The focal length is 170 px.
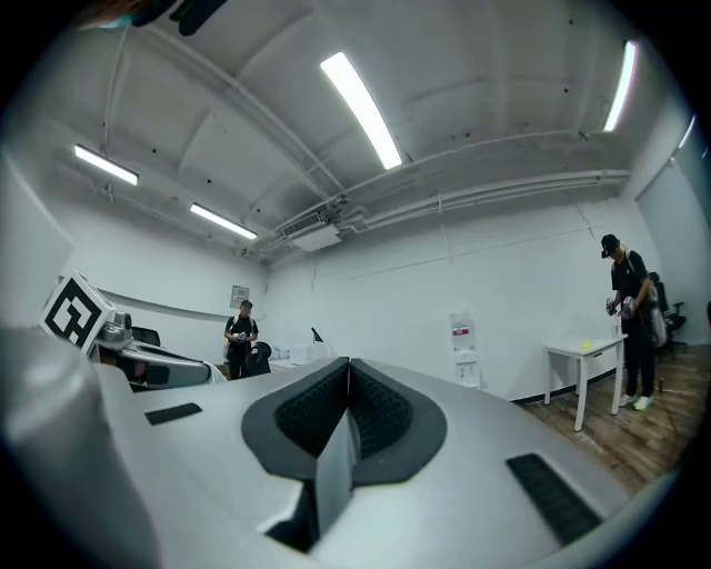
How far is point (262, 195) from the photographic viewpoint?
2.52 metres

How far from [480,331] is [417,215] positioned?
5.842 ft

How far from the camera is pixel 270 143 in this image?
1609 millimetres

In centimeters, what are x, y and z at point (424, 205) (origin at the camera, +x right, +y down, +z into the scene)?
(95.7, -98.4, 203.0)

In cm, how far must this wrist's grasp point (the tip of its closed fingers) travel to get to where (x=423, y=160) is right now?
219.6

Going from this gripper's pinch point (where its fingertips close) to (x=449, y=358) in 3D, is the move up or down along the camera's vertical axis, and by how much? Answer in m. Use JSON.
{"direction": "down", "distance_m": 0.975}

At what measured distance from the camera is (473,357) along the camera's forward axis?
5.113ft

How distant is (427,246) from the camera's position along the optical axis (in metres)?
2.44

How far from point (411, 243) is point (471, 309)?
1321mm

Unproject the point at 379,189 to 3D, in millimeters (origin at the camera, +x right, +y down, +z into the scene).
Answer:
(404, -1368, 2374)

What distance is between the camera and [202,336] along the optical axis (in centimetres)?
269.7

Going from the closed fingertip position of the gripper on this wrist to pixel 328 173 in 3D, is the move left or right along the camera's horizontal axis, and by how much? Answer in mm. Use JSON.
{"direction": "left", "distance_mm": 351}

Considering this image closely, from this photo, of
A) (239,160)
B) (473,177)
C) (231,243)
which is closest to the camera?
(239,160)

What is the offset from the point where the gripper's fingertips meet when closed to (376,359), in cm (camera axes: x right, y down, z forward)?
(35.3, 115.3, 225.3)

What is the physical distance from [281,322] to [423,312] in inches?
117.08

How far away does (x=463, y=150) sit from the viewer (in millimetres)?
1894

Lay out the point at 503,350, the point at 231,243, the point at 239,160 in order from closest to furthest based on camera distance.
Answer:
the point at 503,350 < the point at 239,160 < the point at 231,243

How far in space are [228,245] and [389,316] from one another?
3.75 meters

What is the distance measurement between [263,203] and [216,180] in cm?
92.7

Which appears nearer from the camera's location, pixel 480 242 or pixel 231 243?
pixel 480 242

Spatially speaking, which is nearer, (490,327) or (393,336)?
(490,327)

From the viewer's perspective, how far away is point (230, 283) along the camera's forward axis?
11.083 feet

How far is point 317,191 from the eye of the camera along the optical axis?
7.894 ft

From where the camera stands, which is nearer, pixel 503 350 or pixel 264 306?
pixel 503 350

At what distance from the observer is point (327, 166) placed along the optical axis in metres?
2.25

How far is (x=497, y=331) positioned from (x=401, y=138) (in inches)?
114.55

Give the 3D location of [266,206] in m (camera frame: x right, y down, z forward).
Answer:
(-1.605, -1.348, 2.767)
